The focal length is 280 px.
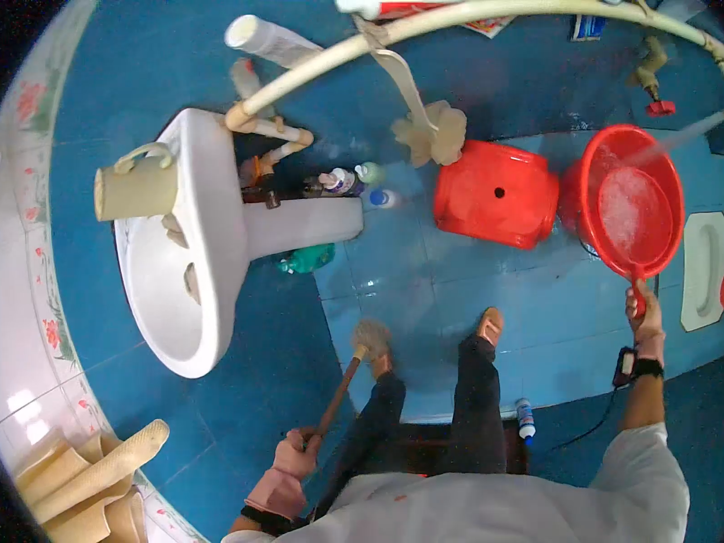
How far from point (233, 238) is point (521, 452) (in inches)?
40.08

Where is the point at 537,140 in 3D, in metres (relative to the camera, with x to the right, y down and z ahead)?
(0.565, -0.444, 0.704)

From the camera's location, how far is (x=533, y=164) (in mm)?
595

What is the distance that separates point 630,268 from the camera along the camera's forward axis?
0.357 meters

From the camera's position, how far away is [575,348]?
73.3 centimetres

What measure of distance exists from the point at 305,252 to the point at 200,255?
1.958ft

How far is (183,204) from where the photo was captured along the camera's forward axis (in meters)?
0.284

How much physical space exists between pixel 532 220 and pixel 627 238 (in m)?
0.265

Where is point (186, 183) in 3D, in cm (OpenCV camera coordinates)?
(-21.3, -10.7, 27.4)

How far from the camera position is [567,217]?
72.7 cm

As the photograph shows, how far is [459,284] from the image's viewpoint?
940 mm

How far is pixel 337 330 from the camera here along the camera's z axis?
3.794 feet

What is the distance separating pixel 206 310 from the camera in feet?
1.009

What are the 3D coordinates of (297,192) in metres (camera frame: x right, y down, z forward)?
(-0.202, -0.246, 0.824)

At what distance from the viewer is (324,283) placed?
1.099 meters

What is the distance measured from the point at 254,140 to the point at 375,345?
1.747 ft
